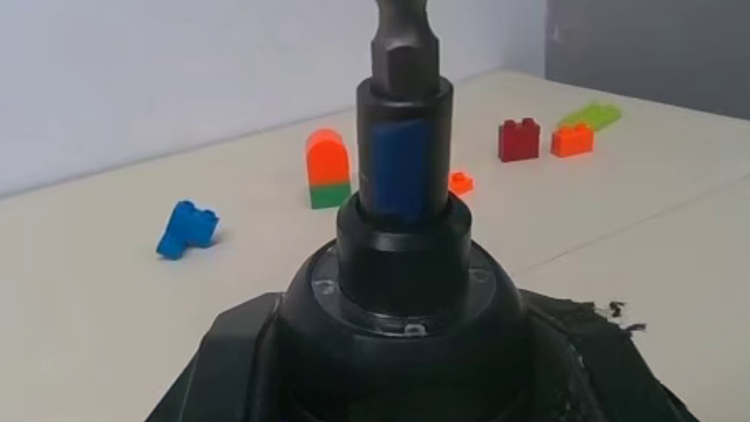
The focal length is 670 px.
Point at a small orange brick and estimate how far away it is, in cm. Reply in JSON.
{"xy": [571, 142], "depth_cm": 56.7}
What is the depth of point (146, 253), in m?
0.457
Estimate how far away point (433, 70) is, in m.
0.072
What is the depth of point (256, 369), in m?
0.075
